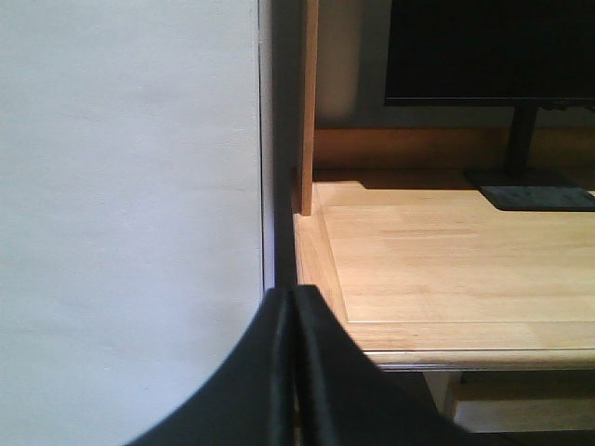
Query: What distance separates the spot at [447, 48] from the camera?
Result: 68.1cm, roughly.
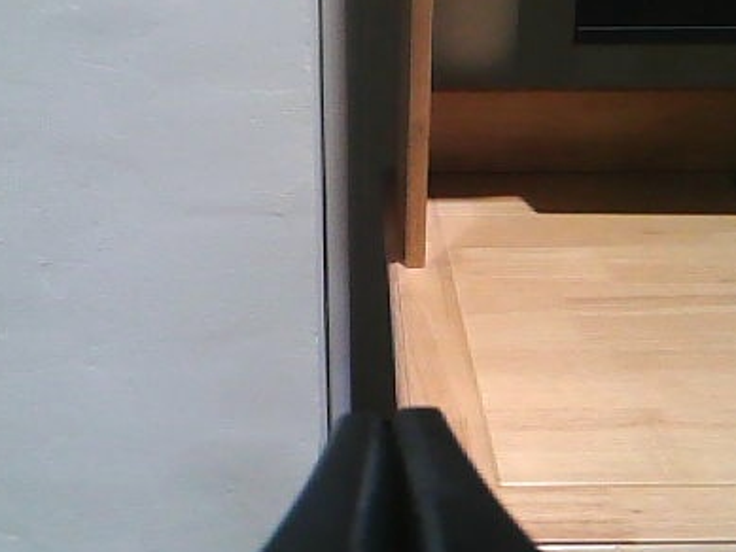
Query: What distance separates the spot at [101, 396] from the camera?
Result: 74.7cm, roughly.
